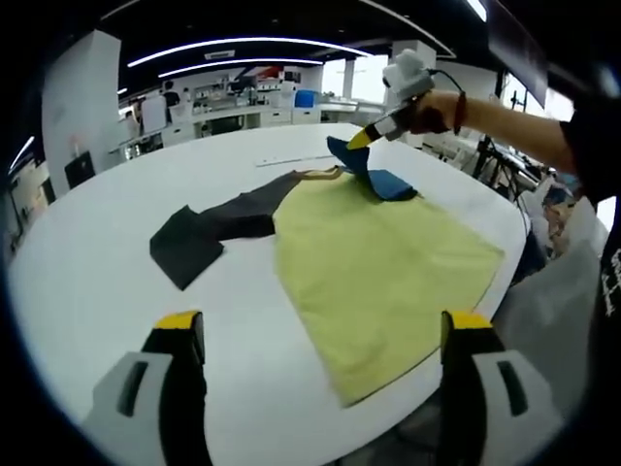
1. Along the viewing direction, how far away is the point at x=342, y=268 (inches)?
Close to 9.8 in.
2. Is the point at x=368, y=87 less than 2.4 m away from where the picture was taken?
no
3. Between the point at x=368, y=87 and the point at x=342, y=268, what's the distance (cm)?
approx 584.3 cm
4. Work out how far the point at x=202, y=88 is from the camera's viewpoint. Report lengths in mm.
The depth is 4004 mm.
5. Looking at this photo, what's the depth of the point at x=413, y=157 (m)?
0.700 m, roughly.
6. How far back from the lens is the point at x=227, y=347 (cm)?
That's 15.9 cm.
